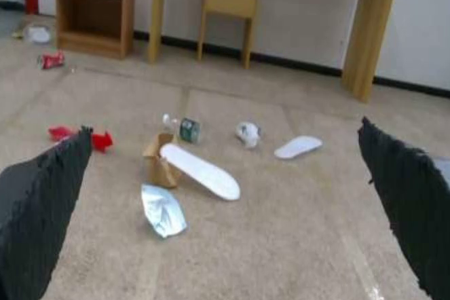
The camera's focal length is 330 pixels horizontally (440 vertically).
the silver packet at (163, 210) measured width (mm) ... 97
